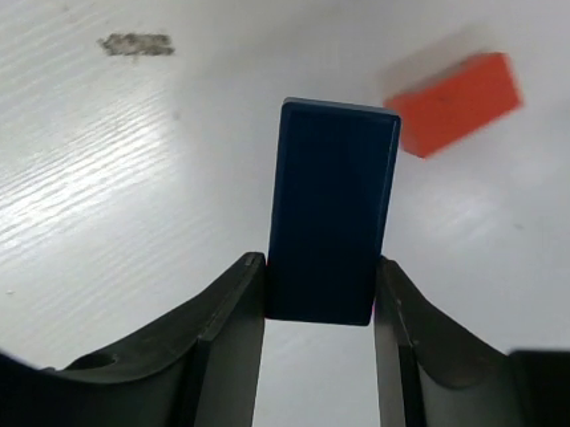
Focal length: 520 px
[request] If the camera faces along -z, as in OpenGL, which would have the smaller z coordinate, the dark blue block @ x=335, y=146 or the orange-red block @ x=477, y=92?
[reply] The orange-red block
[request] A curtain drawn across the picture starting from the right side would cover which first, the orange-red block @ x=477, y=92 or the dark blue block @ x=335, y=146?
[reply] The orange-red block
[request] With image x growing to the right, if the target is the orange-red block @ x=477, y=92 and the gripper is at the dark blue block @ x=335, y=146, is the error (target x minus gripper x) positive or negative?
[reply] Positive
